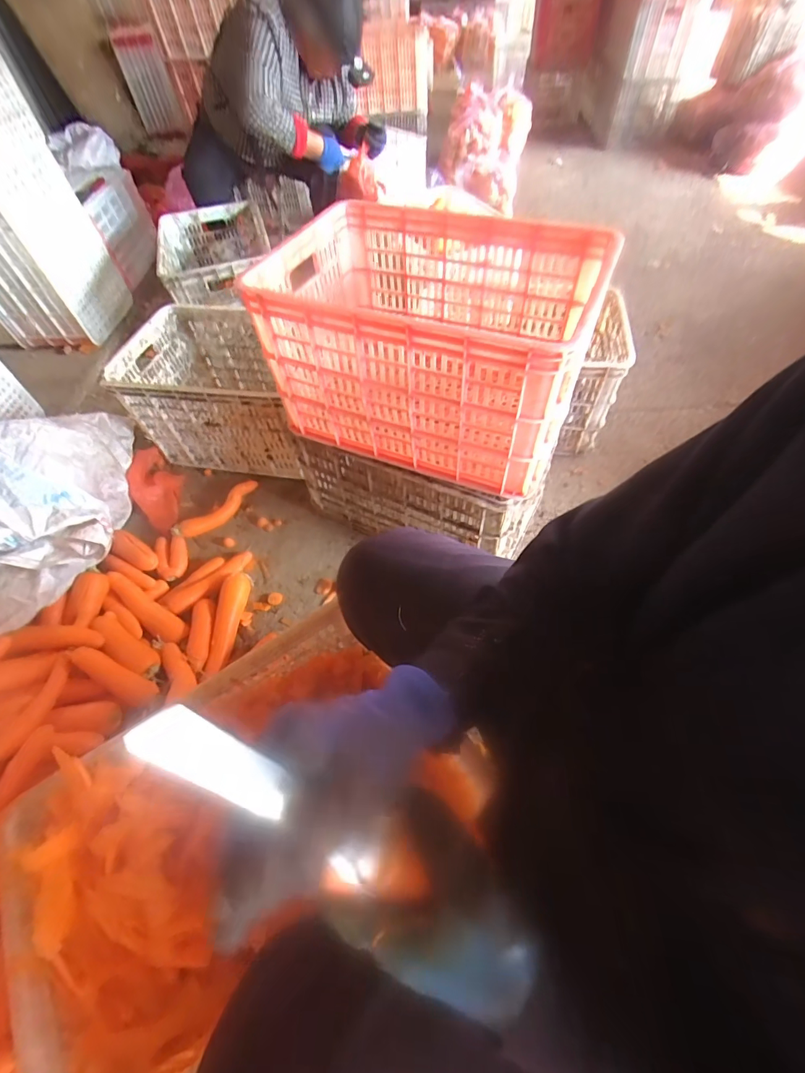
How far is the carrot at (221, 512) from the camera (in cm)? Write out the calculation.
Edges: (174, 535), (255, 481)
Actual size ~ 25.4 cm
Size in the image = sqrt((255 - 174)**2 + (535 - 481)**2) = 97 px
Focal length ~ 430 px
Depth = focal length * actual size / size in the image = 430 * 25.4 / 97 = 112.6 cm
